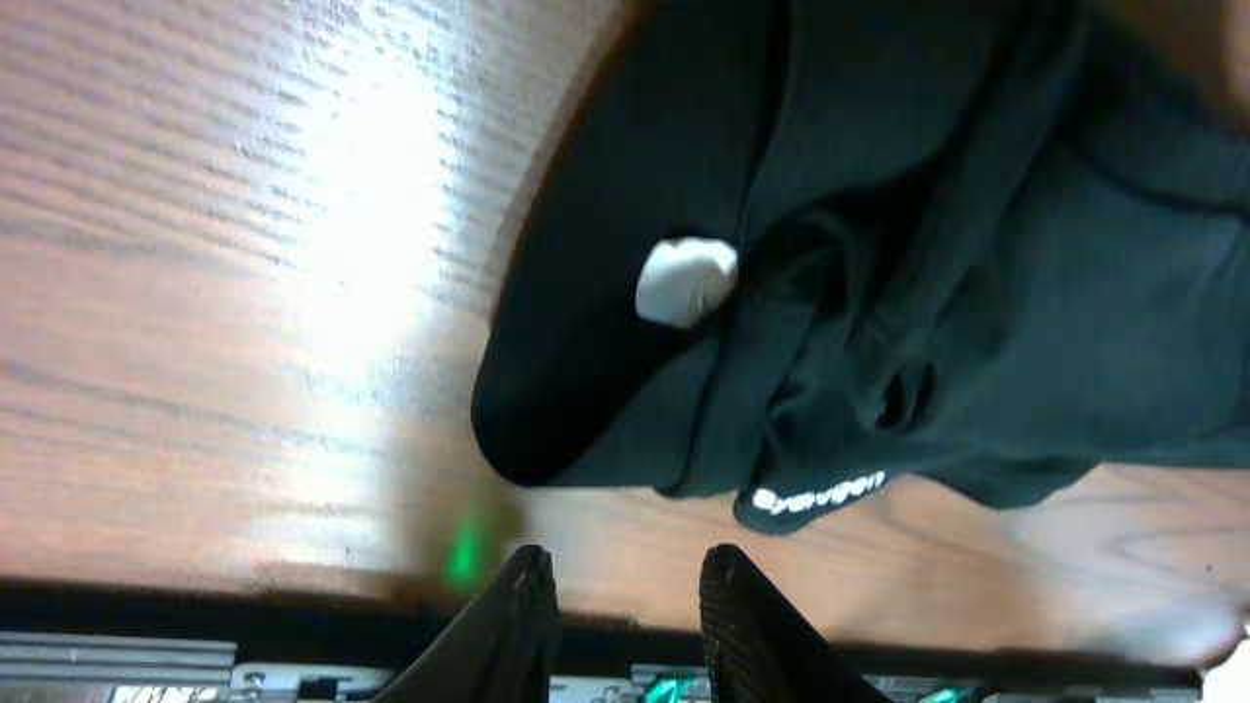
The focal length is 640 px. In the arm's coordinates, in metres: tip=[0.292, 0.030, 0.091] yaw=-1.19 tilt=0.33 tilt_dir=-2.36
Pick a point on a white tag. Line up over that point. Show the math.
White tag: pixel (684, 289)
Where the gripper would land: (579, 228)
Offset right in the image ≈ 0.028 m
Offset up in the image ≈ -0.019 m
Image right, in the arm's axes = (cos(yaw), sin(yaw)) = (cos(-1.19), sin(-1.19)) = (0.372, -0.928)
Image up, in the arm's axes = (-sin(yaw), cos(yaw)) = (0.928, 0.372)
Move = offset right × image right + offset up × image up = 0.028 × (0.372, -0.928) + (-0.019) × (0.928, 0.372) = (-0.007, -0.033) m
New position = tip + move = (0.292, 0.030) + (-0.007, -0.033) = (0.285, -0.003) m
Length of the move = √((-0.007)² + (-0.033)²) = 0.034 m
Lined up before the move (within 0.02 m)? 0.034 ≥ 0.02, so no
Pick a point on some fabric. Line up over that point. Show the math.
Fabric: pixel (965, 178)
Where the gripper would land: (579, 228)
Offset right in the image ≈ 0.097 m
Offset up in the image ≈ 0.014 m
Image right, in the arm's axes = (cos(yaw), sin(yaw)) = (cos(-1.19), sin(-1.19)) = (0.372, -0.928)
Image up, in the arm's axes = (-sin(yaw), cos(yaw)) = (0.928, 0.372)
Move = offset right × image right + offset up × image up = 0.097 × (0.372, -0.928) + 0.014 × (0.928, 0.372) = (0.049, -0.085) m
New position = tip + move = (0.292, 0.030) + (0.049, -0.085) = (0.341, -0.055) m
Length of the move = √(0.049² + (-0.085)²) = 0.098 m
Lined up before the move (within 0.02 m)? 0.098 ≥ 0.02, so no
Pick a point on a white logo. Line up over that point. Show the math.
White logo: pixel (827, 496)
Where the gripper would land: (579, 228)
Offset right in the image ≈ 0.078 m
Offset up in the image ≈ -0.094 m
Image right, in the arm's axes = (cos(yaw), sin(yaw)) = (cos(-1.19), sin(-1.19)) = (0.372, -0.928)
Image up, in the arm's axes = (-sin(yaw), cos(yaw)) = (0.928, 0.372)
Move = offset right × image right + offset up × image up = 0.078 × (0.372, -0.928) + (-0.094) × (0.928, 0.372) = (-0.058, -0.107) m
New position = tip + move = (0.292, 0.030) + (-0.058, -0.107) = (0.234, -0.077) m
Length of the move = √((-0.058)² + (-0.107)²) = 0.122 m
Lined up before the move (within 0.02 m)? 0.122 ≥ 0.02, so no
